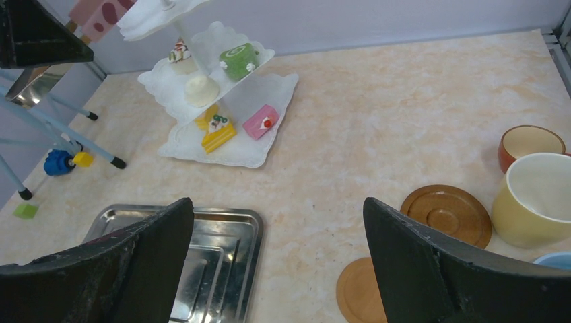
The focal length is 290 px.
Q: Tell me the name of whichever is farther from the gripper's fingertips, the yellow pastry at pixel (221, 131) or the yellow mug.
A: The yellow pastry.
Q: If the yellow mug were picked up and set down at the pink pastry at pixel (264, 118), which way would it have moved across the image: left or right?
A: Left.
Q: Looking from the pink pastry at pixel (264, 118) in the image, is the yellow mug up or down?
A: Down.
